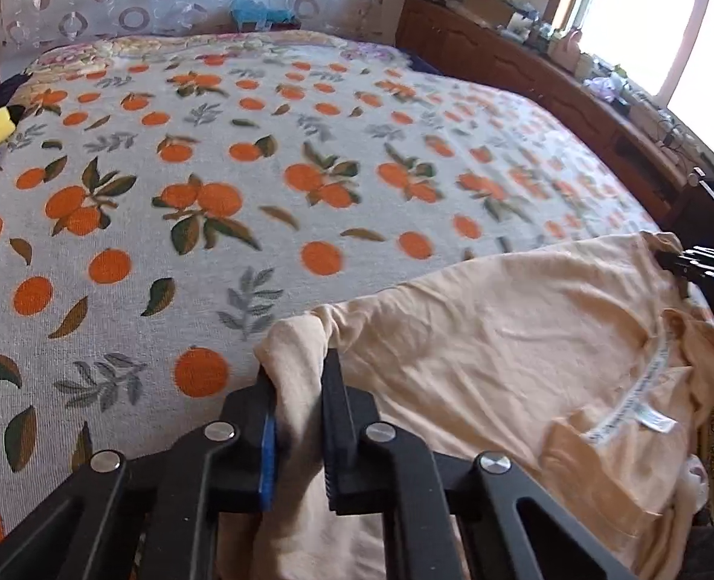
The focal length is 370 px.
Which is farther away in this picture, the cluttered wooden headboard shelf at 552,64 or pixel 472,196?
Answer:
cluttered wooden headboard shelf at 552,64
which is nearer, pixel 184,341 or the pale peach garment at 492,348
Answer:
pixel 184,341
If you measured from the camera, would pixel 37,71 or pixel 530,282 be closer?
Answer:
pixel 530,282
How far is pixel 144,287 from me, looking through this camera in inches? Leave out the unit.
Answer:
5.3
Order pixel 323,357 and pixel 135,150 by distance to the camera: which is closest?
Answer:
pixel 323,357
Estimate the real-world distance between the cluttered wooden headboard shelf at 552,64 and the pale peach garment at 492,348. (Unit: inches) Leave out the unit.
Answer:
68.6
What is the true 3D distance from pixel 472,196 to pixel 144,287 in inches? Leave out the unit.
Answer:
8.3
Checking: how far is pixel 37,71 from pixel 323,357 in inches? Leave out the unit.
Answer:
44.7
